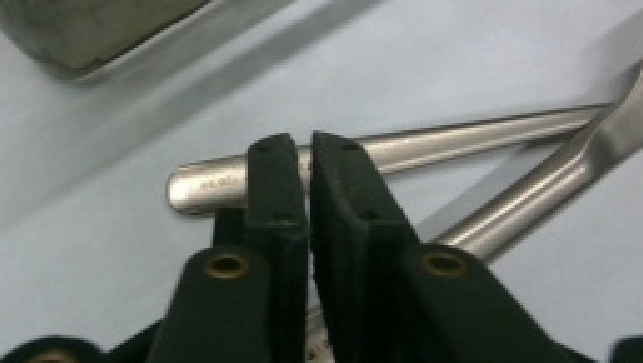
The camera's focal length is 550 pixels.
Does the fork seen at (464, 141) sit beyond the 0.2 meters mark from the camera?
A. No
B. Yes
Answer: A
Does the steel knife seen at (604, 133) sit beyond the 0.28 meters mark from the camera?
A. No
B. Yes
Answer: A
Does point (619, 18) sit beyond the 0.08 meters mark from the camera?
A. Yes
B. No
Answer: A
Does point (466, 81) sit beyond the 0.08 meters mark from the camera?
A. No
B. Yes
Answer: B
